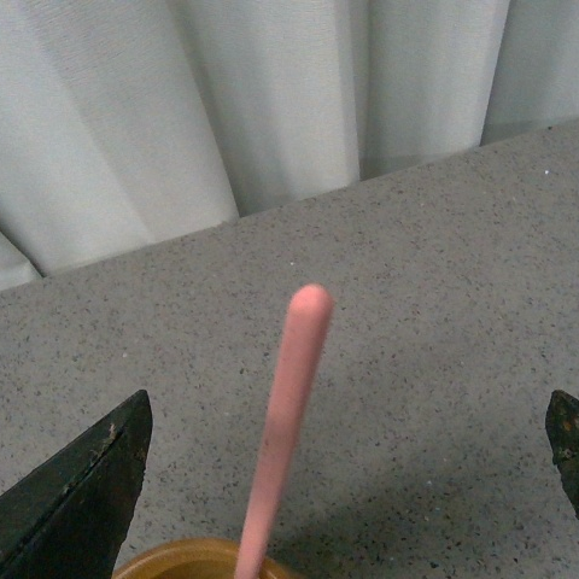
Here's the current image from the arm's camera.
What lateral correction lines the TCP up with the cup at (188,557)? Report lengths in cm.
4.2 centimetres left.
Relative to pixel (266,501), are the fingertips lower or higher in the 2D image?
Higher.
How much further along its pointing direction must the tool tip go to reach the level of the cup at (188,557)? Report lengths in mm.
About 9 millimetres.
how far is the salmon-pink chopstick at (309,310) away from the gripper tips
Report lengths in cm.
About 2.6 centimetres.
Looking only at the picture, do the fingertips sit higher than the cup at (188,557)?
Yes.
